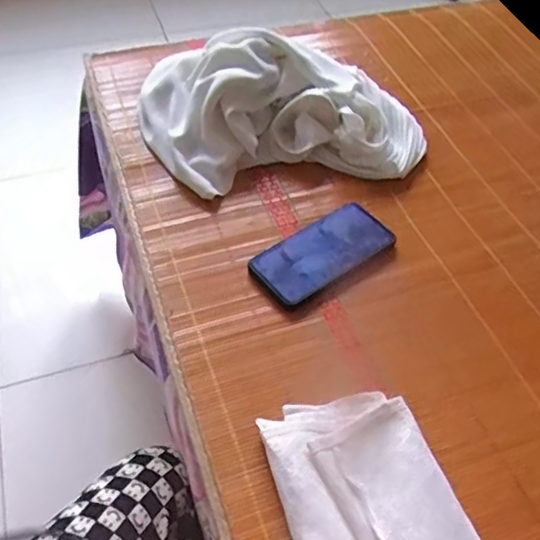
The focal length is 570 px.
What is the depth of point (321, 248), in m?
0.625
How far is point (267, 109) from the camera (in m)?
0.699
